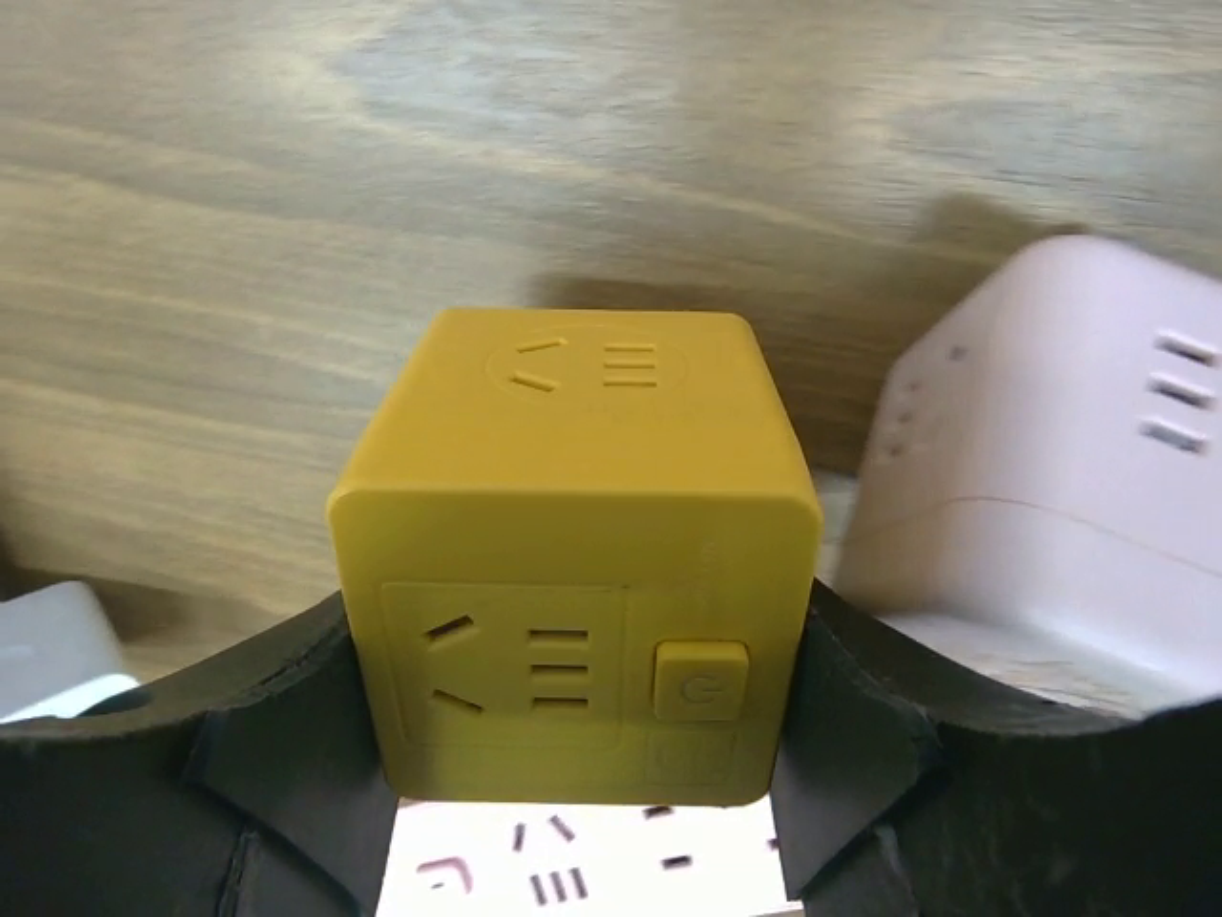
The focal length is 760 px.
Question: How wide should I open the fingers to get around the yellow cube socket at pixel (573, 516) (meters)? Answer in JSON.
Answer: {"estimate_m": 0.058}

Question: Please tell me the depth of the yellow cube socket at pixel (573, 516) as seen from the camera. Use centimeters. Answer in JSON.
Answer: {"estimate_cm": 8.7}

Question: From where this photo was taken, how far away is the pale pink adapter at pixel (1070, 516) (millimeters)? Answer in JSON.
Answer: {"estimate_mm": 87}

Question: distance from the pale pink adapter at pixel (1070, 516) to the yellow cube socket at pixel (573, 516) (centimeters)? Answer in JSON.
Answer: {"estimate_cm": 5.8}

